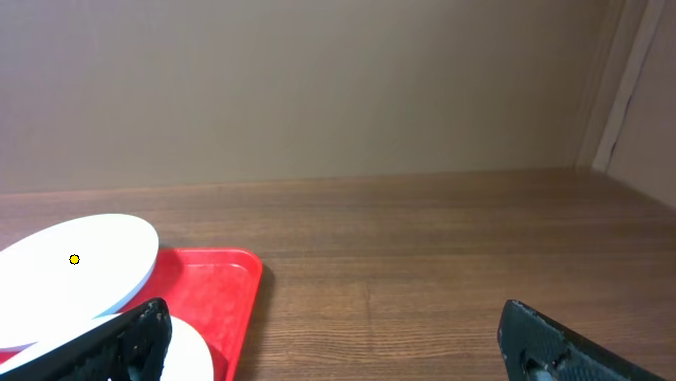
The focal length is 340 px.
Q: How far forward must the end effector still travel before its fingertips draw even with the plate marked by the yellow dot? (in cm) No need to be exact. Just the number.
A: 25
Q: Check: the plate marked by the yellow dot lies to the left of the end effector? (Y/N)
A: Y
